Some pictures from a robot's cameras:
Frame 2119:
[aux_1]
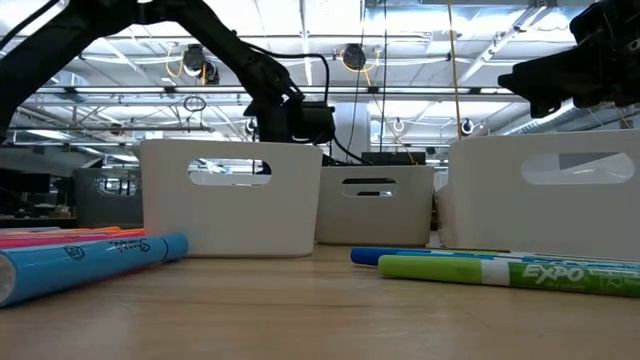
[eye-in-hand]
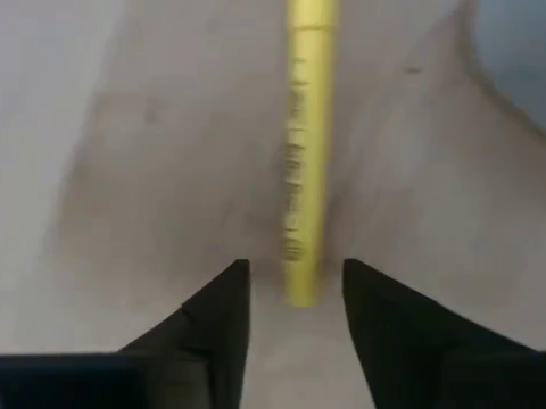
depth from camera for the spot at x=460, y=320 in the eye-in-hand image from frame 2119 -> ~2.7 inches
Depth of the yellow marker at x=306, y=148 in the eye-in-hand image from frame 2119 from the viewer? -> ~3.6 inches
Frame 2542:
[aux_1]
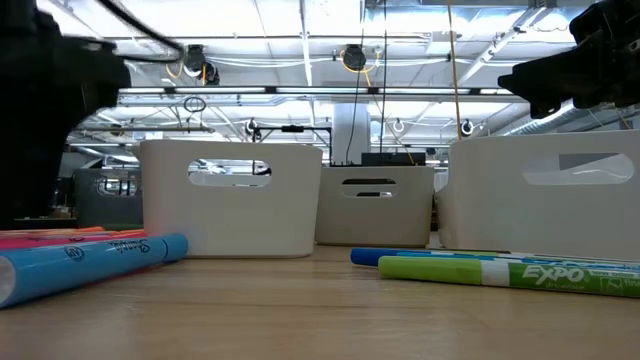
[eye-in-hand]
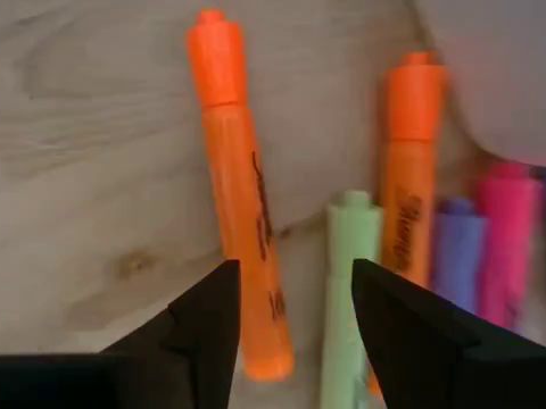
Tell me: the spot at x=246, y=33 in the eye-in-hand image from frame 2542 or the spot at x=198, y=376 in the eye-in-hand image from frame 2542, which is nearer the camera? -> The spot at x=198, y=376 in the eye-in-hand image from frame 2542
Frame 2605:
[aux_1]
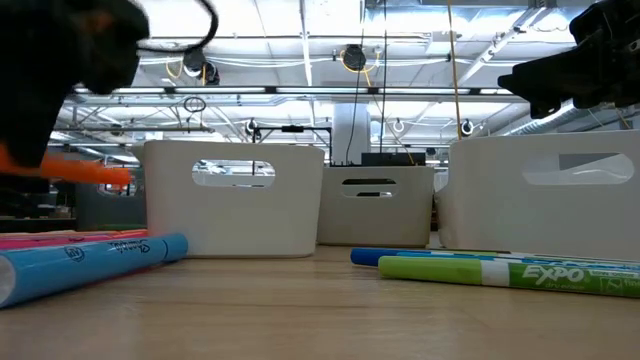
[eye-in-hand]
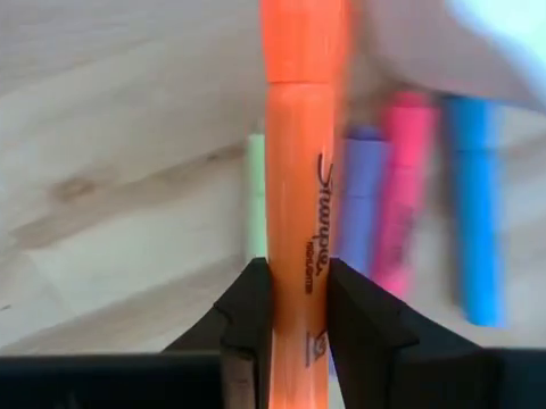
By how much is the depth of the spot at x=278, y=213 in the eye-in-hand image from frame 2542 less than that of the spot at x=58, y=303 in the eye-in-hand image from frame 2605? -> 1.1 inches
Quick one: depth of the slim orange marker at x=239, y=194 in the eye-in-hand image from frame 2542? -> ~4.6 inches
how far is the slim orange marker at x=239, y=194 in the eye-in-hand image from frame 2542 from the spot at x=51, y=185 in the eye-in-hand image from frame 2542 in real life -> ~2.7 inches
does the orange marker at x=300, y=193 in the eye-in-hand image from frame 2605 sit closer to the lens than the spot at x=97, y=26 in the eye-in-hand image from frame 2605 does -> Yep
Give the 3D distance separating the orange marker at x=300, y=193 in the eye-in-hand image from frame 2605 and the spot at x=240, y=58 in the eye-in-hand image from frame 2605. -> ~3.3 inches
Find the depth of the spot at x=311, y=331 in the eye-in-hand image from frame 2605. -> ~3.6 inches
